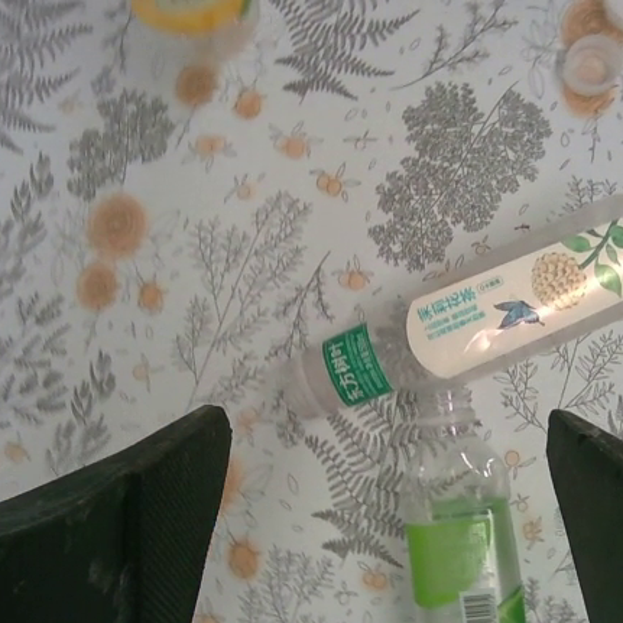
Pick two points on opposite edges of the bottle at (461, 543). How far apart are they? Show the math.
Actual span ≈ 5.3 cm
Edges: (409, 550), (514, 537)
Span in the image = sqrt((514 - 409)^2 + (550 - 537)^2) = 106 px
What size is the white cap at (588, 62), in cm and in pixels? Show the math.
Actual span ≈ 3.4 cm
Edges: (566, 52), (617, 77)
Span in the image = sqrt((617 - 566)^2 + (77 - 52)^2) = 57 px
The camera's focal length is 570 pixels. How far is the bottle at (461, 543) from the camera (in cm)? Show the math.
Distance from the camera = focal length * actual span / span in the image = 570 * 5.3 / 106 = 28.5 cm
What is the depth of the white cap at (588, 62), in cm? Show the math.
Distance from the camera = focal length * actual span / span in the image = 570 * 3.4 / 57 = 34.0 cm
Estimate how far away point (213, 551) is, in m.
0.347
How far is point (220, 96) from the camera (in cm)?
36.8
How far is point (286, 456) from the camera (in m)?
0.346
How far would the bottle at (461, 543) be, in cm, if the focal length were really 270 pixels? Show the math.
Distance from the camera = focal length * actual span / span in the image = 270 * 5.3 / 106 = 13.5 cm
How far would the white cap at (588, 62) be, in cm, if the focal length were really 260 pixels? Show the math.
Distance from the camera = focal length * actual span / span in the image = 260 * 3.4 / 57 = 15.5 cm
